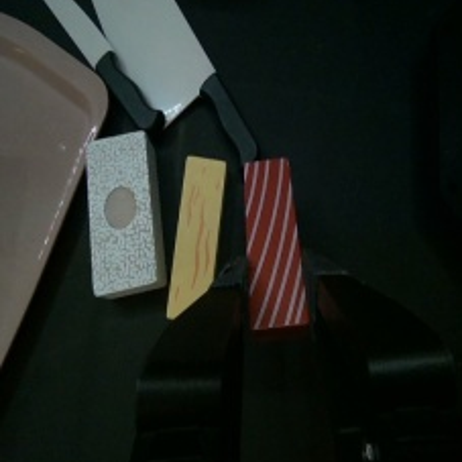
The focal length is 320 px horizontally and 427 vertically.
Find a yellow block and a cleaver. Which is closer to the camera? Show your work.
Yellow block: pixel (204, 186), depth ≈ 18.0 cm
Cleaver: pixel (155, 43), depth ≈ 20.2 cm
Compare the depths: 18.0 < 20.2
Closer to the camera: yellow block
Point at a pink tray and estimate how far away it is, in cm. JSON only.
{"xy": [51, 106], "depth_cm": 19.7}
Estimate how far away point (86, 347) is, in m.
0.18
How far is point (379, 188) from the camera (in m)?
0.19
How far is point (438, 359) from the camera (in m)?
0.07
